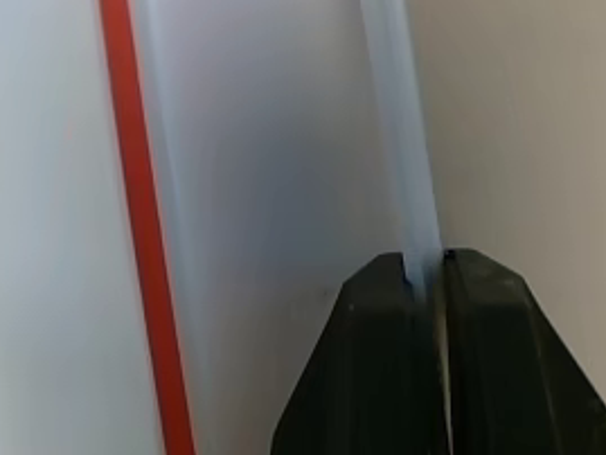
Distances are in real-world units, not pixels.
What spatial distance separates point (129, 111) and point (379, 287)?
5.1cm

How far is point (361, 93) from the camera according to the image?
0.423 ft

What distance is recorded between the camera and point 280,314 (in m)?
0.129

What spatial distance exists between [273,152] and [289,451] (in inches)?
2.25

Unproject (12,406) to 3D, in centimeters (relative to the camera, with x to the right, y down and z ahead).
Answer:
(-4.3, 2.7, 13.4)

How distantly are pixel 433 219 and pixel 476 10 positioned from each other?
1.25 inches

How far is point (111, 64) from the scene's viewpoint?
133 mm

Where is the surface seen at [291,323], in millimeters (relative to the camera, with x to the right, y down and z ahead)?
(-1, 14, 129)

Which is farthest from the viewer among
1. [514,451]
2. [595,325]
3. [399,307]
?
[595,325]

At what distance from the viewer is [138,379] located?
0.131m

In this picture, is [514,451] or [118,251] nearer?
[514,451]

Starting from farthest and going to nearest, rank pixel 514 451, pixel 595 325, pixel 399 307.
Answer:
pixel 595 325 > pixel 399 307 > pixel 514 451

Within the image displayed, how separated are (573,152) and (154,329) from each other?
2.60 inches

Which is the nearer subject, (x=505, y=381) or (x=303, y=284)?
(x=505, y=381)

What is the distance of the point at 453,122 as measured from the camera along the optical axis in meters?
0.130

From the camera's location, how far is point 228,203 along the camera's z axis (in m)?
0.131

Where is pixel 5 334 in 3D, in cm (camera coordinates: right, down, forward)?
(-4.4, 1.6, 13.4)

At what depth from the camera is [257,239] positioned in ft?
0.427

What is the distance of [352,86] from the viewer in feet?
0.424

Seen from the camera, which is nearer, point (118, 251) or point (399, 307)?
point (399, 307)

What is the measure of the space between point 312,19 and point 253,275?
0.125 ft

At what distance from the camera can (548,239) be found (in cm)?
12.7

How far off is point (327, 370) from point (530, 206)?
5.1 centimetres
